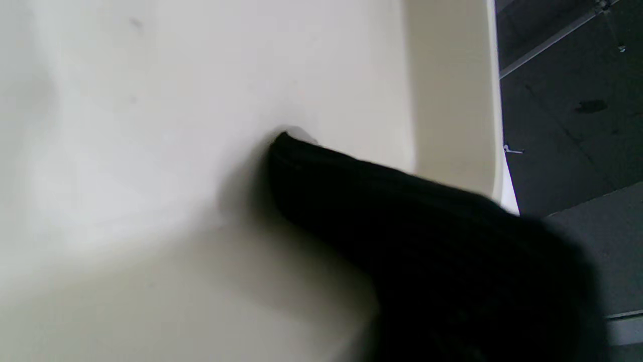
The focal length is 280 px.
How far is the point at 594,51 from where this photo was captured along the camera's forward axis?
1941mm

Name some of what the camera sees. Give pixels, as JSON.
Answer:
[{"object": "tray", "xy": [150, 151]}]

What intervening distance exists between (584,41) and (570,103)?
0.456 meters

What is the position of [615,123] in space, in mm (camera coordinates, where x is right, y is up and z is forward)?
(2149, 426, 1915)

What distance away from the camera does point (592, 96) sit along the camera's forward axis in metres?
1.947

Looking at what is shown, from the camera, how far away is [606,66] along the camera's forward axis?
1.921m

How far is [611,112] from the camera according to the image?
191.8 cm

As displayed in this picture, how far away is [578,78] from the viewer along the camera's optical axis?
1.967 meters

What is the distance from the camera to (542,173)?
80.50 inches

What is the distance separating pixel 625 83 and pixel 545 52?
56.3 cm

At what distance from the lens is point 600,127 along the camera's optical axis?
6.366ft

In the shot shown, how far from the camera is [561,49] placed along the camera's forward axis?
199.3 cm

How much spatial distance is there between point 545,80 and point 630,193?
1.028m

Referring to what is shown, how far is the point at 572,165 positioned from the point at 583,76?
25.68 inches

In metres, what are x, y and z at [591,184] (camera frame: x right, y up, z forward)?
(2.026, -0.013, 1.978)
